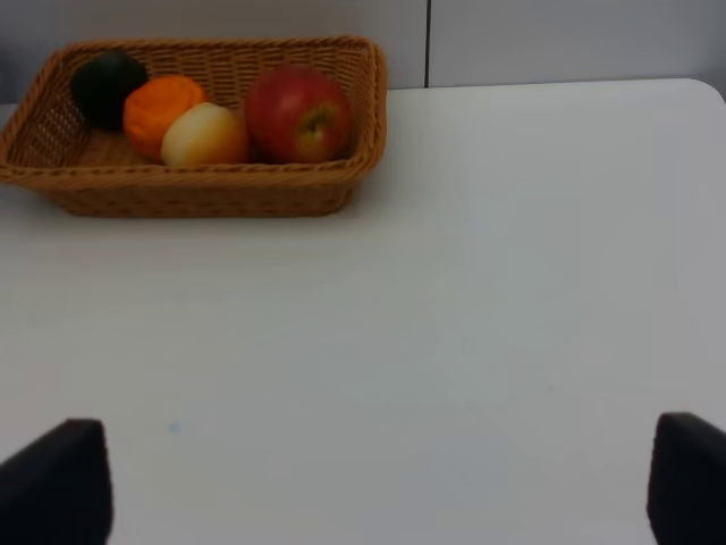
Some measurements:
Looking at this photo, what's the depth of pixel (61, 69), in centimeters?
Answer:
60.1 cm.
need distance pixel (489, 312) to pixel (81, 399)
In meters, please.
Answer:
0.281 m.
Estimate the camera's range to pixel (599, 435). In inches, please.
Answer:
16.4 in.
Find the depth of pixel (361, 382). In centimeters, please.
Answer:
44.9 cm.
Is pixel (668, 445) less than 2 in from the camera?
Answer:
No.
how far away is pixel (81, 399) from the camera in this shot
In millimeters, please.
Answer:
449 mm.
